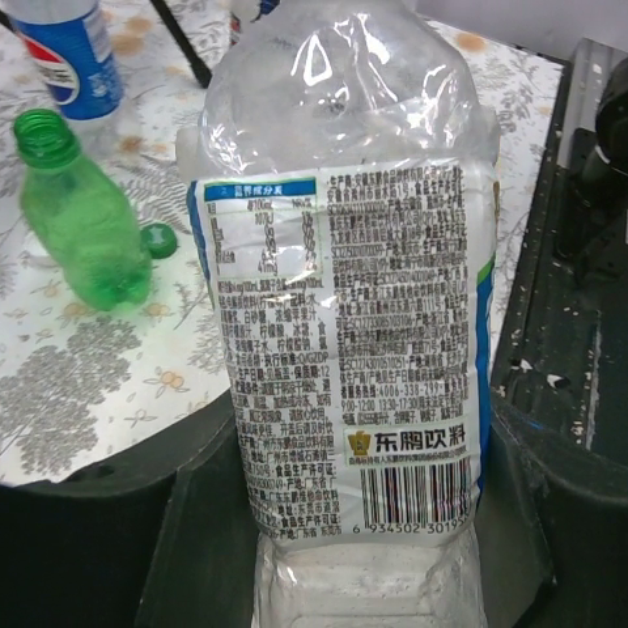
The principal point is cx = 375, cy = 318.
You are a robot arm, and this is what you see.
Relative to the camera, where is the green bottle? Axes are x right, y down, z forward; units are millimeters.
-177, -64, 301

